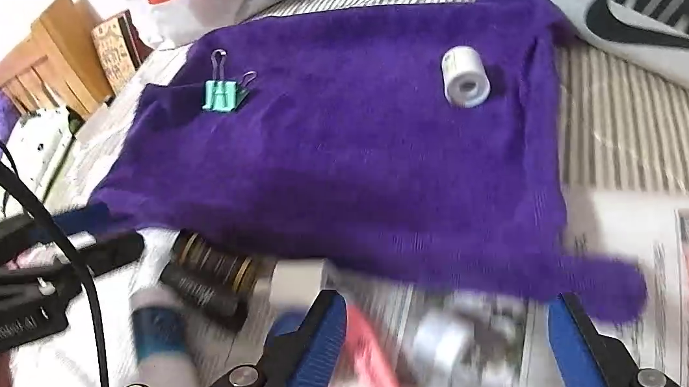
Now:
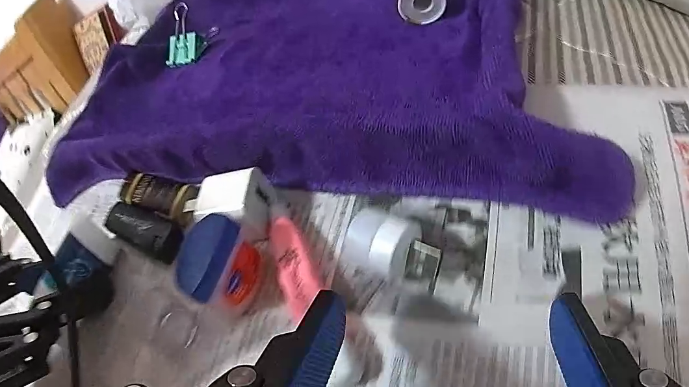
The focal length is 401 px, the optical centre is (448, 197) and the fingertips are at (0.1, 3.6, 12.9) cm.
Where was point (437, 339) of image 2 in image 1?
out of view
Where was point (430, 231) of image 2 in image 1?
[480, 330]
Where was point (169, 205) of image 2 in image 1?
[232, 277]
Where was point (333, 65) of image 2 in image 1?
[377, 143]
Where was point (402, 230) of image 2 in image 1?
[461, 335]
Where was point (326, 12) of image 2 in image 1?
[366, 76]
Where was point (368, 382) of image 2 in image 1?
out of view
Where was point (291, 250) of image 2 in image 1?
[363, 338]
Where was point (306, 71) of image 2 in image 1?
[351, 146]
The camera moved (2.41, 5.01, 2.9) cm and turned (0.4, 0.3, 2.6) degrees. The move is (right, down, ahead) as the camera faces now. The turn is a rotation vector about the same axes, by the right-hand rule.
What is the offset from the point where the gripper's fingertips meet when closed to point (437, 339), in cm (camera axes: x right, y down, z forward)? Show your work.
Same point in image 1: out of view, so can't triangulate
Estimated depth ~ 13.4 cm
Right of the camera ~ -0.4 cm
Down from the camera ~ 5.0 cm
Offset = (right, down, depth) - fingertips = (-0.4, 5.0, 13.4) - (0.1, 3.6, 12.9) = (-0.5, 1.4, 0.5) cm
Between the fingers? maybe
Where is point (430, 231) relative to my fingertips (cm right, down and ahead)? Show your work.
Same point in image 1: (480, 330)
Lens distortion: small
With the camera's turn undone = (480, 330) rotated by (-0.4, -0.3, -2.6) degrees = (484, 332)
Disparity in y = 332 - 231 = 101 px
Pixels from centre = 332 - 197 = 135 px
Depth = (focal length * move down - pixels from centre * move ahead) / disparity = (401 * 5.01 - 135 * 2.9) / 101 = (2009.01 - 391.5) / 101 = 1617.51 / 101 = 16.0 cm
Right of the camera = (x - centre x) * depth / focal length = (430 - 448) * 16.0 / 401 = -0.7 cm
Down from the camera = (y - centre y) * depth / focal length = (231 - 197) * 16.0 / 401 = 1.4 cm
Offset = (right, down, depth) - fingertips = (-0.7, 1.4, 16.0) - (0.1, 3.6, 12.9) = (-0.8, -2.2, 3.1) cm
Between the fingers? no
